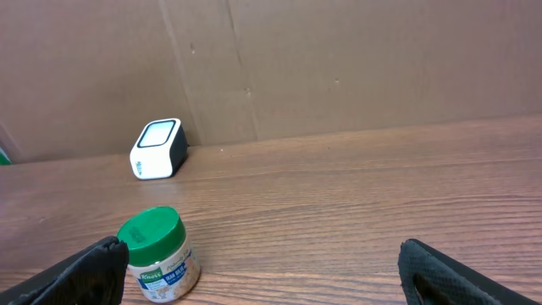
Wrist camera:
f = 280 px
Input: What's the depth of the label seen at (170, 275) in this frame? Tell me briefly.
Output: Estimated at 28.1 centimeters.
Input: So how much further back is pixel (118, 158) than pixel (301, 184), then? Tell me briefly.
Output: About 26.6 centimeters further away.
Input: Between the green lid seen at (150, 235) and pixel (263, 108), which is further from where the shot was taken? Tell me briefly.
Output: Pixel (263, 108) is further away.
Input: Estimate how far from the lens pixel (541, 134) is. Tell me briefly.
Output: I'd estimate 46.6 centimeters.
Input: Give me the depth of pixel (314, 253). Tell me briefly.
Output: It's 32.4 centimeters away.
